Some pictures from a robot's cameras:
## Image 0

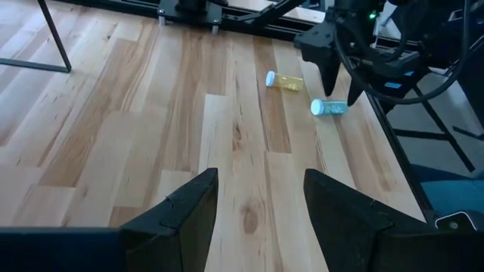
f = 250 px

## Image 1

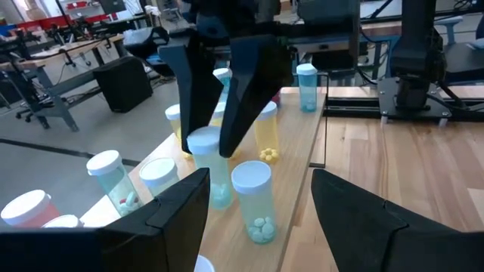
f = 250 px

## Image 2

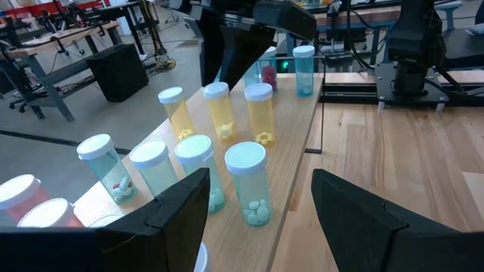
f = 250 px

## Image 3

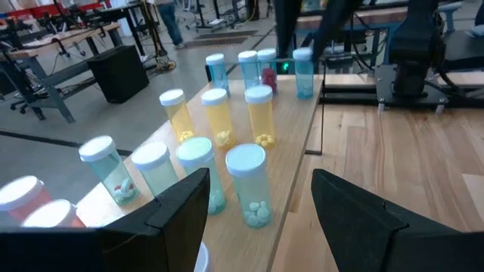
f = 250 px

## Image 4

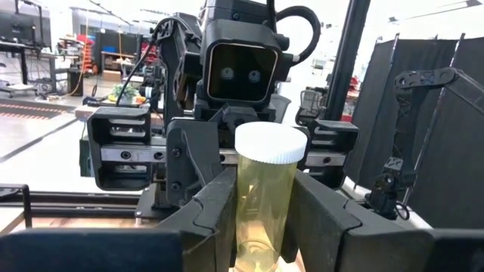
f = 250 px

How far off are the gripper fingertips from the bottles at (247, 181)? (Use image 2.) Straight-line range from the fingertips to the bottles at (247, 181): 0.045 m.
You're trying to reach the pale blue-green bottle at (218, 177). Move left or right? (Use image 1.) The side of the gripper that the pale blue-green bottle at (218, 177) is on is the left.
